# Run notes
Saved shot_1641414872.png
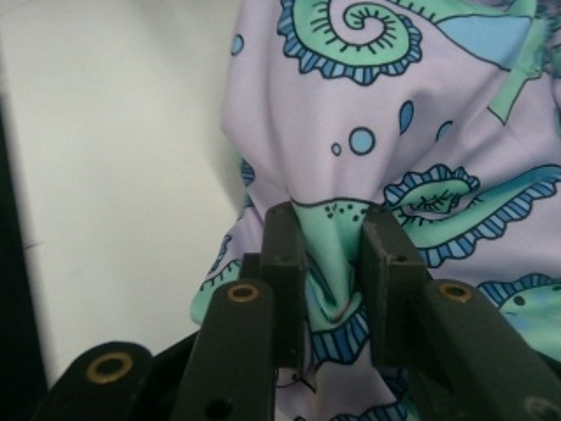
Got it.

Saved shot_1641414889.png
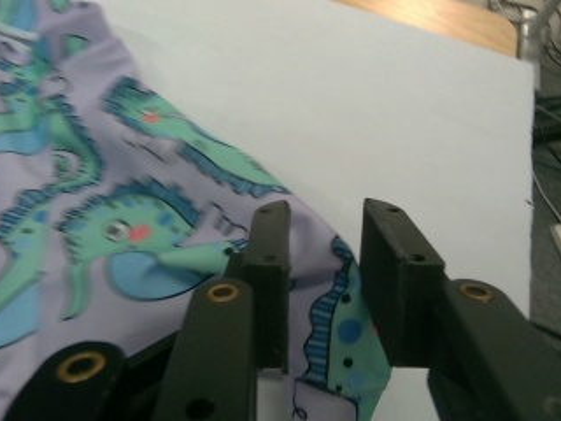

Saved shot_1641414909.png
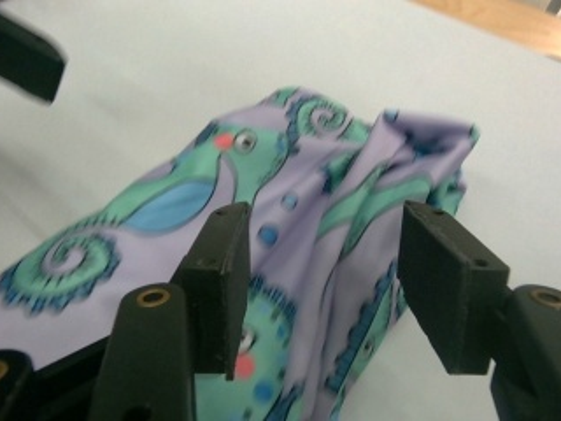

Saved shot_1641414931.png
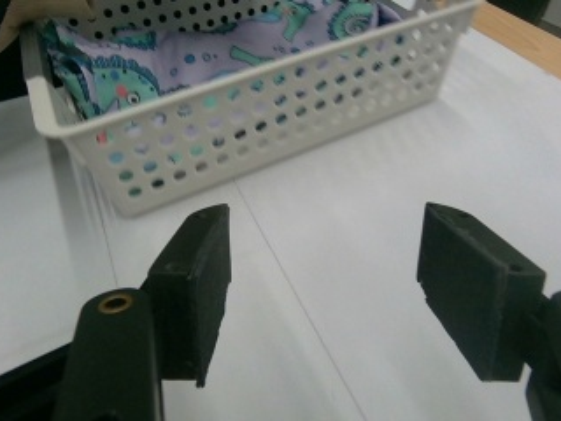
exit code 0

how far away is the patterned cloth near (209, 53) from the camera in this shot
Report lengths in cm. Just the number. 30.8
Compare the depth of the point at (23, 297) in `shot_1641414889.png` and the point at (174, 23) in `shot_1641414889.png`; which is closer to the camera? point at (23, 297) in `shot_1641414889.png`
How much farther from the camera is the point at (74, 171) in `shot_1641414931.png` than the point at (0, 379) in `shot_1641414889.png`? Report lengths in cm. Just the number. 17.5
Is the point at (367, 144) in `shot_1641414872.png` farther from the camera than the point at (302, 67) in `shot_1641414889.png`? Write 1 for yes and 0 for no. 0
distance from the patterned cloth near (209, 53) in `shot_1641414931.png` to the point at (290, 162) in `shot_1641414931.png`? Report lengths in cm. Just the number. 11.4
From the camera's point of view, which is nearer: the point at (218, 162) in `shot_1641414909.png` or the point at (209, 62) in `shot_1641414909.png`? point at (218, 162) in `shot_1641414909.png`
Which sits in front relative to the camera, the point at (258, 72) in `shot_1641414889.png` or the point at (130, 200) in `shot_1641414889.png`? point at (130, 200) in `shot_1641414889.png`
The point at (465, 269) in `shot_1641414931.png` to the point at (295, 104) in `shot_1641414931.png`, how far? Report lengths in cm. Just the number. 19.1
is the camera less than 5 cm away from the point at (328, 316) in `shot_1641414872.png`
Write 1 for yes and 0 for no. 0
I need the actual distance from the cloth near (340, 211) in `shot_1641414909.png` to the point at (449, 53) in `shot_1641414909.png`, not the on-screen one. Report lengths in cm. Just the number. 18.5
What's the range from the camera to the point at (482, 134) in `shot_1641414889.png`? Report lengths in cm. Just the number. 21.3
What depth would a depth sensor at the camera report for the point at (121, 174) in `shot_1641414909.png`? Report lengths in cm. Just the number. 20.7
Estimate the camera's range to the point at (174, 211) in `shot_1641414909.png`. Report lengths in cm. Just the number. 14.2
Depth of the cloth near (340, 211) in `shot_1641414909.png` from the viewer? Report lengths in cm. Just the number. 14.6
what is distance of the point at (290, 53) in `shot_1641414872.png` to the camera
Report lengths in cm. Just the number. 9.5
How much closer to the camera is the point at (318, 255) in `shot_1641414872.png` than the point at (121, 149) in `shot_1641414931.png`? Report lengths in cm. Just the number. 12.8
